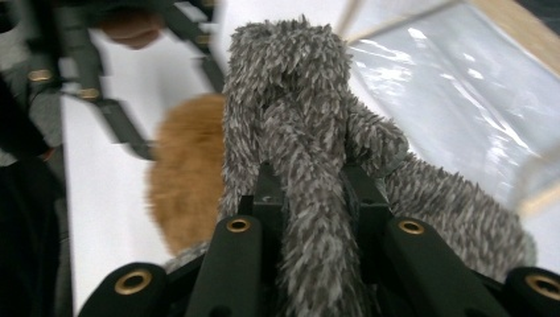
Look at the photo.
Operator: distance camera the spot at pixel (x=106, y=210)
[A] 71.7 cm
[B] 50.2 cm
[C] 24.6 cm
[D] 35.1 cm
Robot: [C]
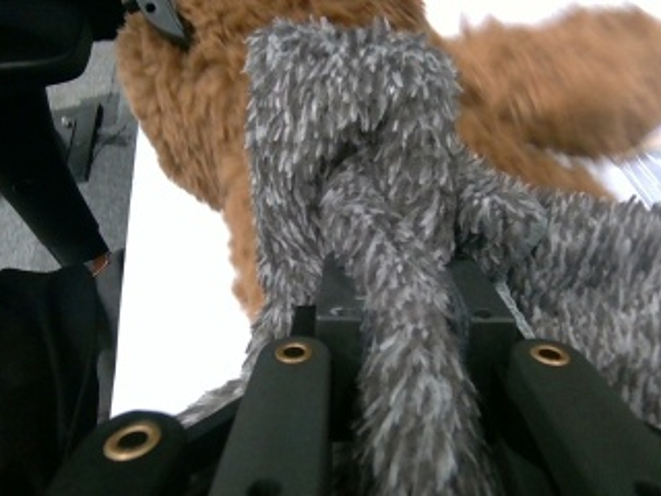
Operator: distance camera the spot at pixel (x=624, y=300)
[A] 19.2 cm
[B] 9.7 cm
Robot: [B]
